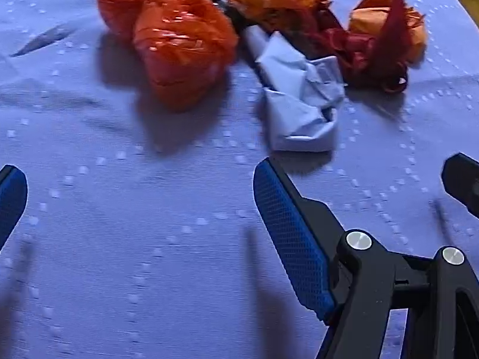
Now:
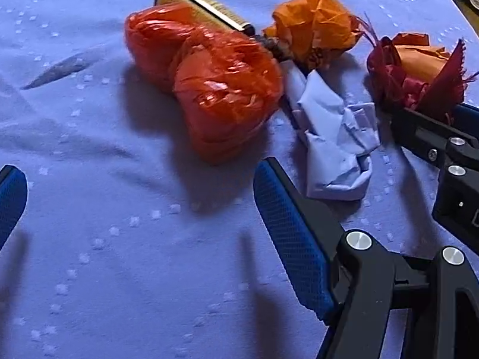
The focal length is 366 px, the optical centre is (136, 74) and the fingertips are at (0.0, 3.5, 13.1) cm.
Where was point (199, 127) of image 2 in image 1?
[154, 72]
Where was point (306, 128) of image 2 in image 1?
[267, 84]
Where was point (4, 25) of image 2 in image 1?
out of view
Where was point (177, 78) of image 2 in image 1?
[136, 32]
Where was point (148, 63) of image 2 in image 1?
[115, 24]
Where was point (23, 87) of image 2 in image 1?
[11, 55]
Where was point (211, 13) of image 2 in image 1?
out of view
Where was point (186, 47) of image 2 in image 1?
[144, 7]
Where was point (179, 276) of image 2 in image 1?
[140, 210]
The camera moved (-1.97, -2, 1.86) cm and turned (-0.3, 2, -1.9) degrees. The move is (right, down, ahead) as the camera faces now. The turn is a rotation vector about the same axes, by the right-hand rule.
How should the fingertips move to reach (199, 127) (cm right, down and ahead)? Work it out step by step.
Match in image 1: (154, 72)
Lens distortion: small
Without the rotation = (154, 72) rotated by (0.3, -2, 1.9) degrees = (141, 70)
Disparity in x = 141 - 199 = -58 px
Pixels from centre = 141 - 136 = 5 px
Depth = (focal length × move right - pixels from centre × move ahead) / disparity = (366 × (-1.97) - 5 × 1.86) / (-58) = (-721.02 - 9.3) / (-58) = -730.32 / (-58) = 12.6 cm
Right of the camera = (x - centre x) × depth / focal length = (199 - 136) × 12.6 / 366 = 2.2 cm
Down from the camera = (y - centre y) × depth / focal length = (127 - 74) × 12.6 / 366 = 1.8 cm
Offset = (right, down, depth) - fingertips = (2.2, 1.8, 12.6) - (0.0, 3.5, 13.1) = (2.2, -1.7, -0.5) cm
Between the fingers? maybe
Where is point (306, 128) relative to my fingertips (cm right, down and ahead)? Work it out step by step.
Match in image 1: (267, 84)
Lens distortion: too large to triangulate
Depth by eye ≈ 13.9 cm
Right of the camera ≈ 7.1 cm
Down from the camera ≈ 2.2 cm
Offset = (right, down, depth) - fingertips = (7.1, 2.2, 13.9) - (0.0, 3.5, 13.1) = (7.1, -1.3, 0.8) cm
Between the fingers? no
